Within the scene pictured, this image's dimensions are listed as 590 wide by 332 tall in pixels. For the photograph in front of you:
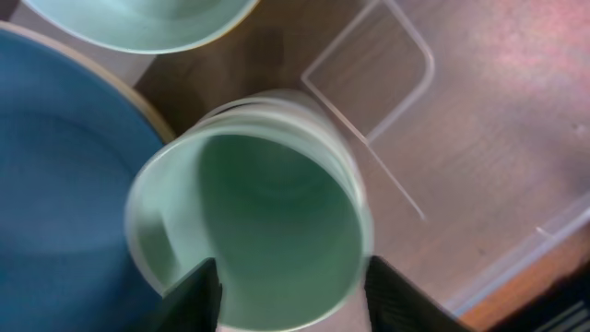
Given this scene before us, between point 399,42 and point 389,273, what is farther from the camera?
point 399,42

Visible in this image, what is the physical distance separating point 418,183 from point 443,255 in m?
0.085

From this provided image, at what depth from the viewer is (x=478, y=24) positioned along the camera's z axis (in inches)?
8.08

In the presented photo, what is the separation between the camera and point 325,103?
21.3 cm

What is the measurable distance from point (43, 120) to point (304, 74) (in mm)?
163

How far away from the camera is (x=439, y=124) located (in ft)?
0.752

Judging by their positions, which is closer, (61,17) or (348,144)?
(61,17)

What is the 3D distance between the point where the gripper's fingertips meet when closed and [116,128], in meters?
0.137

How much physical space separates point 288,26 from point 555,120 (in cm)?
22.6

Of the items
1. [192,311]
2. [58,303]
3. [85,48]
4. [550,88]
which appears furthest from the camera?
[550,88]

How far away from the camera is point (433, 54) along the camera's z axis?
8.24 inches

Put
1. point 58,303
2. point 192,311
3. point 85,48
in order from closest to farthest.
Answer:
point 192,311
point 85,48
point 58,303

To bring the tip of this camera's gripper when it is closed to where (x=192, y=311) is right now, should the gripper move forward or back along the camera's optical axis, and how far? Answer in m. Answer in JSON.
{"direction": "back", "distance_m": 0.027}

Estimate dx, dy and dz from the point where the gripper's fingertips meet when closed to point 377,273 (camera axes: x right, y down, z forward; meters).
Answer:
(0.023, -0.005, -0.015)

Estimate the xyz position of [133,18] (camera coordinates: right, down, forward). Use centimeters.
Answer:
(-8.6, -7.8, 15.7)

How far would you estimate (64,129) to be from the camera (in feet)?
0.593

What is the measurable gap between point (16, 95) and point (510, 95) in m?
0.326

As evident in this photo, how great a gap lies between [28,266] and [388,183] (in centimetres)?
26.6

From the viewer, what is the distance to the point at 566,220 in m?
0.280

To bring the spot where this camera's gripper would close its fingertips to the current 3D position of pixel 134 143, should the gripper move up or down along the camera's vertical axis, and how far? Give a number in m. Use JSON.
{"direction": "up", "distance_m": 0.047}

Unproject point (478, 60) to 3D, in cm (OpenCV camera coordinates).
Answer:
(13.2, -7.7, 21.4)

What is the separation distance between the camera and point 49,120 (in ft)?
0.581

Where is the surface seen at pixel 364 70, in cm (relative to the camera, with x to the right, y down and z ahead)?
(4.8, -6.7, 20.8)

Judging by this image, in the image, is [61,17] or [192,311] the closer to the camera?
[192,311]

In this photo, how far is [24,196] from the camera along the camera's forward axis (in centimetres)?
19.0

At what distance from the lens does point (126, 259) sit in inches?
8.07

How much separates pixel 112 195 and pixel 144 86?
0.075 meters
